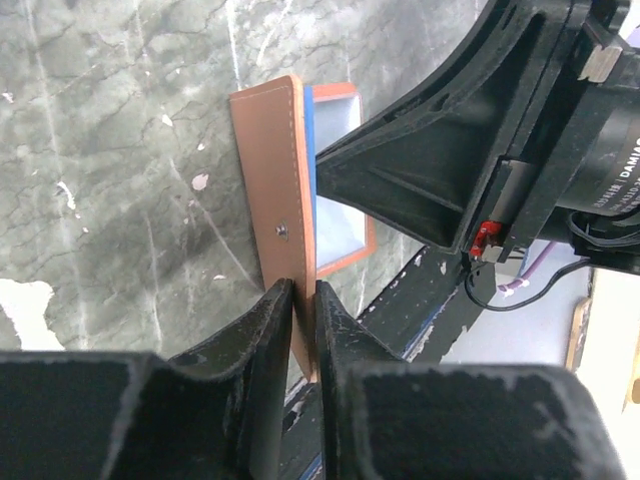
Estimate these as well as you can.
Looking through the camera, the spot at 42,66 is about 0.13 m away.
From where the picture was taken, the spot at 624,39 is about 0.10 m away.
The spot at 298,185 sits 0.12 m from the camera.
